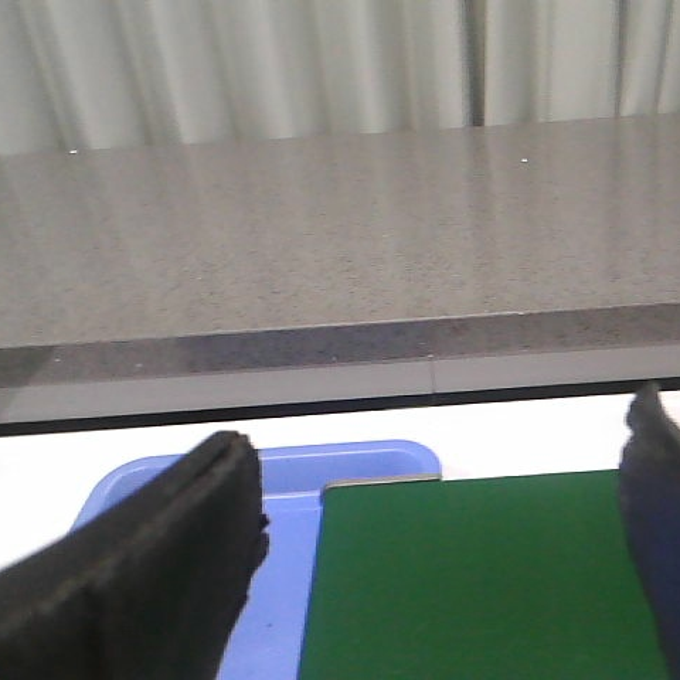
### What's the distance to the blue tray near (267, 636) from the camera position?
A. 0.435 metres
B. 0.793 metres
A

### Estimate the sideways and vertical offset of the blue tray near (267, 636) from the gripper's line of sight.
A. right 0.103 metres, then up 0.269 metres
B. left 0.103 metres, then down 0.269 metres
C. left 0.103 metres, then up 0.269 metres
D. right 0.103 metres, then down 0.269 metres
B

